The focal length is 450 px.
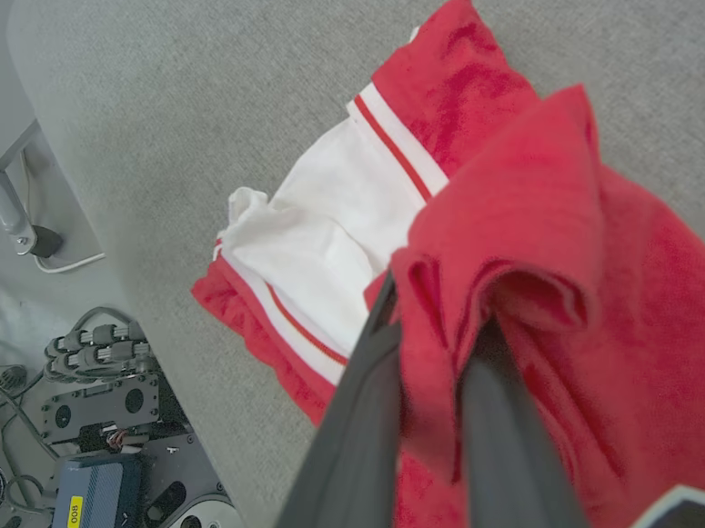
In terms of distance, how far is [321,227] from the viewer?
0.653 ft

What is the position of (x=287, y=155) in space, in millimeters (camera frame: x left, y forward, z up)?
(34, 241, 57)

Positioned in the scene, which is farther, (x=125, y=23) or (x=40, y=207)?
(x=40, y=207)

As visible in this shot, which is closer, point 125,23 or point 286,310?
point 286,310

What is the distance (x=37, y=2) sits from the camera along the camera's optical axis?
418 millimetres

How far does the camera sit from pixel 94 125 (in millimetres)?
337

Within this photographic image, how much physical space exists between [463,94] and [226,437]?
0.644ft

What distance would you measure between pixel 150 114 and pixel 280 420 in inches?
8.37

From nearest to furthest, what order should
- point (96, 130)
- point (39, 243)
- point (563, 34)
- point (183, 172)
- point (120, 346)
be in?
point (563, 34)
point (183, 172)
point (96, 130)
point (120, 346)
point (39, 243)

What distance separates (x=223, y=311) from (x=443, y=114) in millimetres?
139

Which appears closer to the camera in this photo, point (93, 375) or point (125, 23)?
point (125, 23)

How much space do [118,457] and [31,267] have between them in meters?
0.593

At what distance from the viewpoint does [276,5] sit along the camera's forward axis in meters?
0.267

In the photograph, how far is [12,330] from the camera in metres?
0.935

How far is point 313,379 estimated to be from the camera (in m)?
0.192

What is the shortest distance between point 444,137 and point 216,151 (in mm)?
144

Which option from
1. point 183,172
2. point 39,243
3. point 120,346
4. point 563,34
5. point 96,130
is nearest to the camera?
point 563,34

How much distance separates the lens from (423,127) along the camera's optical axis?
0.185 m

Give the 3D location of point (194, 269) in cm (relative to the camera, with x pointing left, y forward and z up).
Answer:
(8.5, 26.2, -0.2)

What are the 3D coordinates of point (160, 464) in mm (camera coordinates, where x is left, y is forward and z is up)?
(206, 530, -218)

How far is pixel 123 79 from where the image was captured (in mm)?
327

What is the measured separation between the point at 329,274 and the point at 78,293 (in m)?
0.841

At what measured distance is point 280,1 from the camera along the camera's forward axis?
0.267 m
